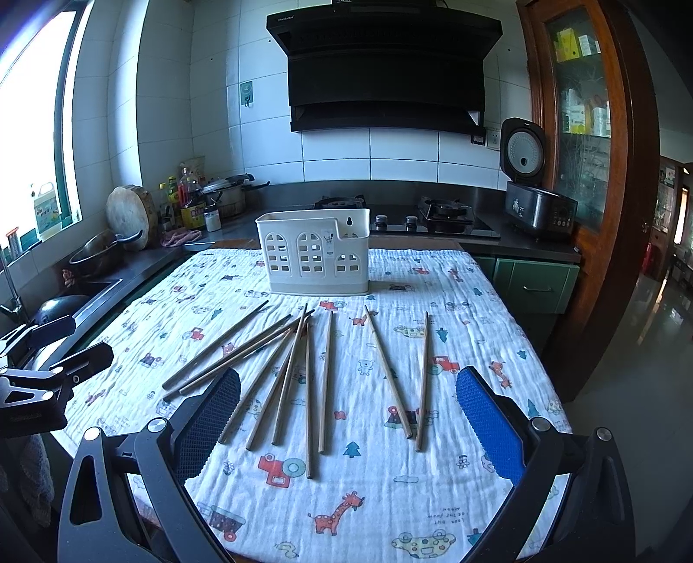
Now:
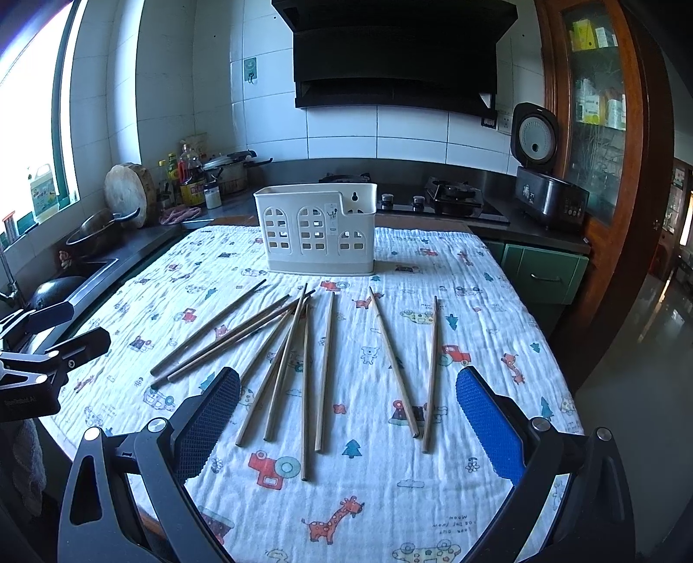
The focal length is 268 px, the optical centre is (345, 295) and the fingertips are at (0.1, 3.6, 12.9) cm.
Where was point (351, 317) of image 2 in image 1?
[348, 333]
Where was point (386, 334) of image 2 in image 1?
[380, 348]
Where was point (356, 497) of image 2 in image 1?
[357, 492]
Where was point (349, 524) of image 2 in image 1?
[351, 517]
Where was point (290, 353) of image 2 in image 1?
[294, 367]
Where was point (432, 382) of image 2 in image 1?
[423, 389]
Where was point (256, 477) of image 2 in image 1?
[265, 477]
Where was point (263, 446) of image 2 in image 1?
[271, 450]
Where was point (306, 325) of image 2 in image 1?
[307, 342]
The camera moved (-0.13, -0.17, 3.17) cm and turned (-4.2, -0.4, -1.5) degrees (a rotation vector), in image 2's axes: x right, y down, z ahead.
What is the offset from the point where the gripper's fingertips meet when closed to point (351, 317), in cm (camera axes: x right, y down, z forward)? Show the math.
In image 1: (348, 333)
Lens distortion: small
Without the rotation = (348, 333) rotated by (4.2, 0.4, 1.5) degrees = (349, 313)
Shift in y = 313 - 317 = -4 px, too small to triangulate
Depth ~ 35.1 cm
Right of the camera = (x - centre x) * depth / focal length = (351 - 345) * 35.1 / 268 = 0.8 cm
Down from the camera = (y - centre y) * depth / focal length = (317 - 295) * 35.1 / 268 = 2.9 cm
From the fingertips = (right, down, depth) - fingertips = (0.8, 2.9, 35.1) - (0.1, 3.6, 12.9) = (0.7, -0.7, 22.2) cm
Between the fingers? no
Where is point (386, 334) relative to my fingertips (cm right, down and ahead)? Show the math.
In image 1: (380, 348)
Lens distortion: small
Without the rotation = (380, 348) rotated by (4.2, 0.4, 1.5) degrees = (380, 329)
Shift in x = 380 - 386 = -6 px, too small to triangulate
Depth ~ 31.4 cm
Right of the camera ~ 4.9 cm
Down from the camera ~ 4.7 cm
From the fingertips = (right, down, depth) - fingertips = (4.9, 4.7, 31.4) - (0.1, 3.6, 12.9) = (4.8, 1.1, 18.5) cm
Between the fingers? no
